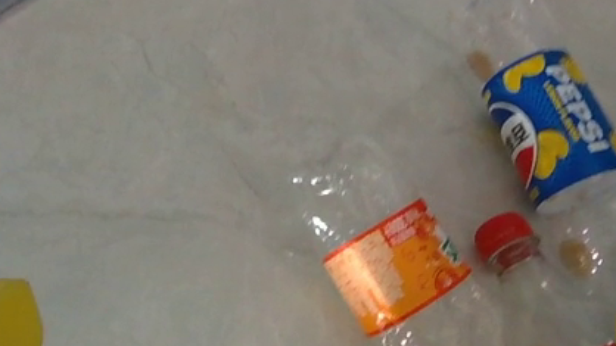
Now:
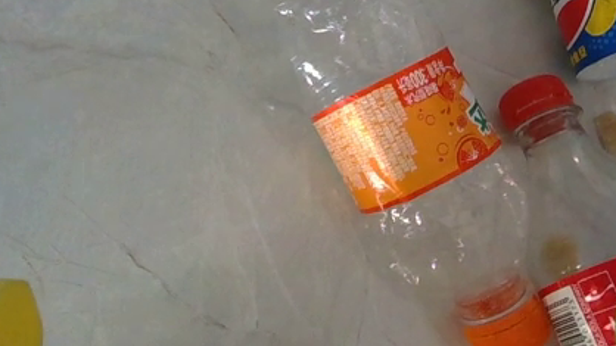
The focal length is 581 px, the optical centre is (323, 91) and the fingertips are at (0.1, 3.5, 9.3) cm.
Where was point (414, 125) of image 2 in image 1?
[399, 261]
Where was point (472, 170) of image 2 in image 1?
[447, 294]
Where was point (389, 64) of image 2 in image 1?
[377, 214]
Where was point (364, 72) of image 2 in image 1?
[359, 222]
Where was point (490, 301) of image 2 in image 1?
out of view
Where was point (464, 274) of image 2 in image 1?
out of view
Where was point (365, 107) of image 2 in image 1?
[361, 250]
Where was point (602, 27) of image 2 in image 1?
[546, 171]
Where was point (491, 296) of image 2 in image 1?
out of view
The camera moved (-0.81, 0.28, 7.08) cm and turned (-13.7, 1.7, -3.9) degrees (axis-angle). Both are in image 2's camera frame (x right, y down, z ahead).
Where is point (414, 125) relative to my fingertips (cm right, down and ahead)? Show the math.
Same point in image 1: (399, 261)
Lens distortion: small
With the camera's turn undone = (399, 261) rotated by (13.7, -1.7, 3.9) degrees = (372, 121)
Disparity in x = 372 - 414 = -42 px
Pixels from centre = 372 - 323 = 49 px
Depth = (focal length · move right - pixels from centre · move ahead) / disparity = (581 · (-0.81) - 49 · 7.08) / (-42) = (-470.61 - 346.92) / (-42) = -817.53 / (-42) = 19.5 cm
Right of the camera = (x - centre x) · depth / focal length = (414 - 323) · 19.5 / 581 = 3.1 cm
Down from the camera = (y - centre y) · depth / focal length = (125 - 91) · 19.5 / 581 = 1.1 cm
From the fingertips = (right, down, depth) - fingertips = (3.1, 1.1, 19.5) - (0.1, 3.5, 9.3) = (3.0, -2.4, 10.2) cm
Is that point where the fingertips would close? no
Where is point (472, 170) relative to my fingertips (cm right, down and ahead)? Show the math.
Same point in image 1: (447, 294)
Lens distortion: small
With the camera's turn undone = (447, 294) rotated by (13.7, -1.7, 3.9) degrees = (414, 154)
Disparity in x = 414 - 472 = -58 px
Pixels from centre = 414 - 323 = 91 px
Depth = (focal length · move right - pixels from centre · move ahead) / disparity = (581 · (-0.81) - 91 · 7.08) / (-58) = (-470.61 - 644.28) / (-58) = -1114.89 / (-58) = 19.2 cm
Right of the camera = (x - centre x) · depth / focal length = (472 - 323) · 19.2 / 581 = 4.9 cm
Down from the camera = (y - centre y) · depth / focal length = (170 - 91) · 19.2 / 581 = 2.6 cm
From the fingertips = (right, down, depth) - fingertips = (4.9, 2.6, 19.2) - (0.1, 3.5, 9.3) = (4.8, -0.9, 9.9) cm
Is that point where the fingertips would close? no
